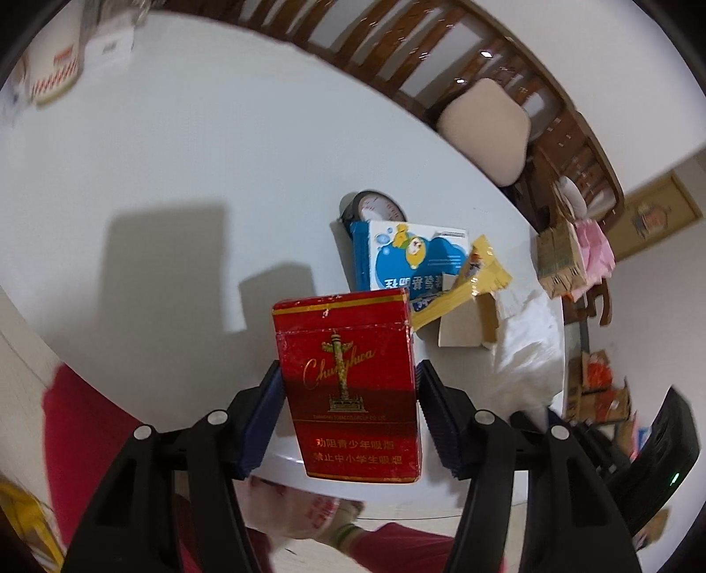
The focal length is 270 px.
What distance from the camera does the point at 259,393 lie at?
0.292 feet

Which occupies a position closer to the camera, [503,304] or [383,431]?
[383,431]

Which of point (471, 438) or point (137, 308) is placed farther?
point (137, 308)

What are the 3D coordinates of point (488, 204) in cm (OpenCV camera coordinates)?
(21.4, -14.3, 36.6)

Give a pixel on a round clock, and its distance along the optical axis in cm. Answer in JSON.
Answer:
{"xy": [374, 206], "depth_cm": 23.3}

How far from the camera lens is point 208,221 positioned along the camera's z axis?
16.5cm

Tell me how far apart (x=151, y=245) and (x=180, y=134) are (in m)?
0.113

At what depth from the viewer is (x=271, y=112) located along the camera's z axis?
0.734 feet

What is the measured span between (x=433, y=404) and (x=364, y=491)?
126 millimetres

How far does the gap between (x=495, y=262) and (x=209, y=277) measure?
196 millimetres

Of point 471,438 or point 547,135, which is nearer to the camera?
point 471,438

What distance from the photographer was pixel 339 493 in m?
0.152

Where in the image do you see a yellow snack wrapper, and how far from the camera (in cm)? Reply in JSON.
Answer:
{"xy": [467, 287], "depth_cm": 16.6}

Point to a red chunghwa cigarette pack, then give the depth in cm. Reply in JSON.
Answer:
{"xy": [351, 388], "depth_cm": 10.1}

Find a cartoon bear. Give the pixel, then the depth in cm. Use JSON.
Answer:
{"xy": [410, 260], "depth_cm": 19.6}

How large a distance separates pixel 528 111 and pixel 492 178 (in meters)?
0.480

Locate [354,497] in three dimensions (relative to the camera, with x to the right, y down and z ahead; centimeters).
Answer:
(0.2, 14.5, 15.6)

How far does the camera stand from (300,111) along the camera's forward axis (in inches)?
9.55

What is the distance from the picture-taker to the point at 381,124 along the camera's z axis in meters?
0.304

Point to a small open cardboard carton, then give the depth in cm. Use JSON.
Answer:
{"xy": [467, 327], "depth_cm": 21.1}

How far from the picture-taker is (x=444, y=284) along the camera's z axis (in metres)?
0.215

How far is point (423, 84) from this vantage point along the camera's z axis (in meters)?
0.900
